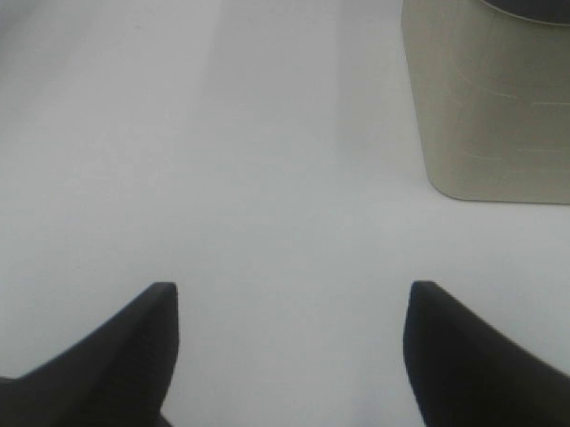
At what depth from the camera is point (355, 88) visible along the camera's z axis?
0.52 meters

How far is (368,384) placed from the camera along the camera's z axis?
33.7 centimetres

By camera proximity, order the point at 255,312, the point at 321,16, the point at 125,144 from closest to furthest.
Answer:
the point at 255,312, the point at 125,144, the point at 321,16

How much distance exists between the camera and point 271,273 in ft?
1.27

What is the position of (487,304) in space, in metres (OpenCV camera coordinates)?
(0.157, 0.071, 0.370)

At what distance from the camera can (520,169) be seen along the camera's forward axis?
388 mm

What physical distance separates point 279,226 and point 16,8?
48.1cm

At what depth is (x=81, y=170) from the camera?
0.45 meters

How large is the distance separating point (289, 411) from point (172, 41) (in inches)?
17.47

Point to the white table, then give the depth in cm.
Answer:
(273, 153), 46.3 cm

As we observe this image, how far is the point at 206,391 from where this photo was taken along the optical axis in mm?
335

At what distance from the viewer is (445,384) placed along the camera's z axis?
0.321 feet

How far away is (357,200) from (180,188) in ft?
0.54

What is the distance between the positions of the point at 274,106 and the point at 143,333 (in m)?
0.43

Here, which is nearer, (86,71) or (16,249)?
(16,249)

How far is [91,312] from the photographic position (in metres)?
0.37

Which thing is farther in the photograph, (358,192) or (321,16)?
(321,16)

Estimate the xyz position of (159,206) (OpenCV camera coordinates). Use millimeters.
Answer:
(-113, -6, 426)
